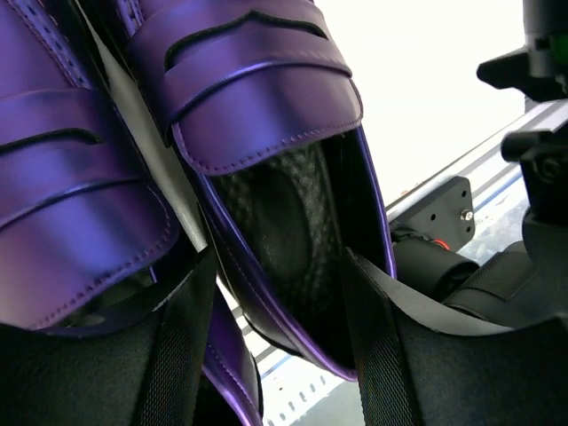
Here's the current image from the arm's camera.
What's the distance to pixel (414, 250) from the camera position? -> 0.258 m
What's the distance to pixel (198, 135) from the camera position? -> 0.114 m
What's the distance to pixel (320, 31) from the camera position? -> 0.134 m
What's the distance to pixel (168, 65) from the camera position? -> 0.116 m
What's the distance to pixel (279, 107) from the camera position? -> 0.112 m
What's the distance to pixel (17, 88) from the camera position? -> 0.098 m
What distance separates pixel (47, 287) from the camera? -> 0.091 m
